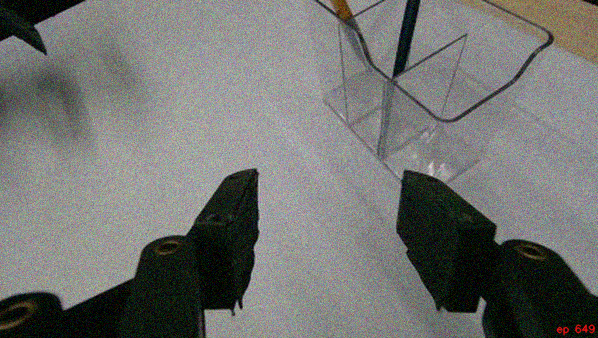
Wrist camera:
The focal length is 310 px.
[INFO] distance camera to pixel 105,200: 26.4 cm.
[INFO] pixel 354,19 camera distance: 17.5 cm.
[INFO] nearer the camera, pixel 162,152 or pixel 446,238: Pixel 446,238.
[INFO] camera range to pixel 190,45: 35.0 cm.
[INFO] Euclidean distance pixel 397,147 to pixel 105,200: 24.4 cm.
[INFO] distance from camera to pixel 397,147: 19.3 cm.
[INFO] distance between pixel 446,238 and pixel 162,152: 26.1 cm.
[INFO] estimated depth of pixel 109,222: 25.2 cm.
